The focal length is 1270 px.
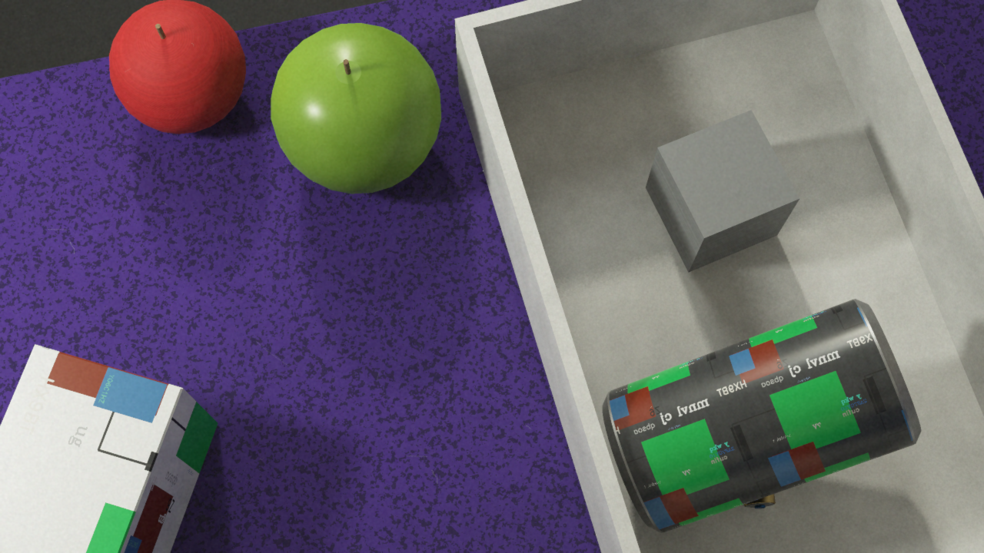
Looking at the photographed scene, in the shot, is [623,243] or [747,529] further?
[623,243]

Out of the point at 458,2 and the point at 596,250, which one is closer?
the point at 596,250

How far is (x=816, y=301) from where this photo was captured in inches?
24.40

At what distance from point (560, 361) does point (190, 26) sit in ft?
0.790

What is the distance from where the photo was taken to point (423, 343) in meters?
0.616

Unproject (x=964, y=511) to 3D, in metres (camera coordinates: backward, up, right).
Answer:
(-0.587, -0.109, 0.219)

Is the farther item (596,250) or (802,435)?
(596,250)

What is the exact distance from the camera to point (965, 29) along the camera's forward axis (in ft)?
2.199

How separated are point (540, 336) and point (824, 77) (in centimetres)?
20.9

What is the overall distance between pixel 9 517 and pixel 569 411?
238 mm

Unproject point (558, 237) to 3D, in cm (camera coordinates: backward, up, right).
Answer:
(-63.0, 1.9, 3.3)

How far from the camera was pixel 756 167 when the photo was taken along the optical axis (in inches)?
23.19

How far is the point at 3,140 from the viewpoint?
650mm

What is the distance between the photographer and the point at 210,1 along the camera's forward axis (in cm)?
168.8

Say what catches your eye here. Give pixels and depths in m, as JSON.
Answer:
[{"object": "cube", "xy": [720, 190], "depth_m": 0.585}]

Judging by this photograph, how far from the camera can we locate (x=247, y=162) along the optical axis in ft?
2.121

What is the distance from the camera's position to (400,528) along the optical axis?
0.588 metres

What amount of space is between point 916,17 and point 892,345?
0.184m
